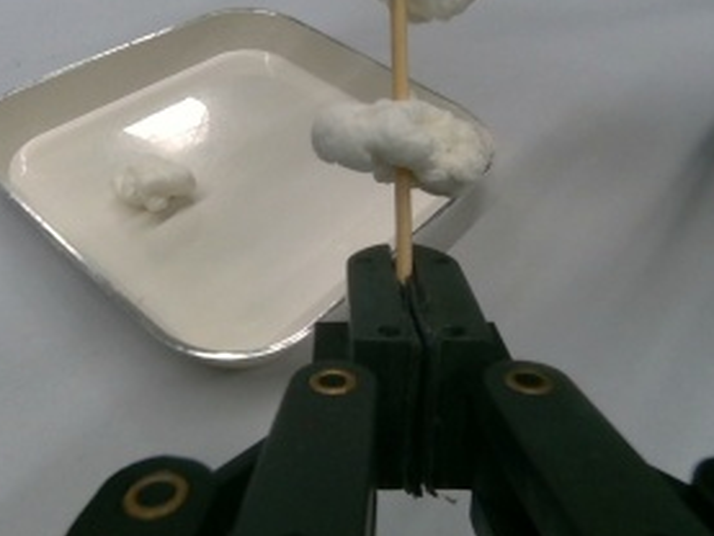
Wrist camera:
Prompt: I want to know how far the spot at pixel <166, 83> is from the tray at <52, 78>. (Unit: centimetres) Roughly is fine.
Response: 5cm

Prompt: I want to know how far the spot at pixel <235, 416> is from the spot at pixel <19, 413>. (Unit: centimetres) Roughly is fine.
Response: 6cm

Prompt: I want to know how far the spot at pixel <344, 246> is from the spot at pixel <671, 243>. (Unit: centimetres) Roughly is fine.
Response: 13cm

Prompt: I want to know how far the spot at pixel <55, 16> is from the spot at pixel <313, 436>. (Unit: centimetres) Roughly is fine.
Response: 29cm

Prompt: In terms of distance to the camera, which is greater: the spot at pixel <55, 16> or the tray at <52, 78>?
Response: The spot at pixel <55, 16>

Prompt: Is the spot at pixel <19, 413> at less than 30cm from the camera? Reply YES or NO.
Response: YES

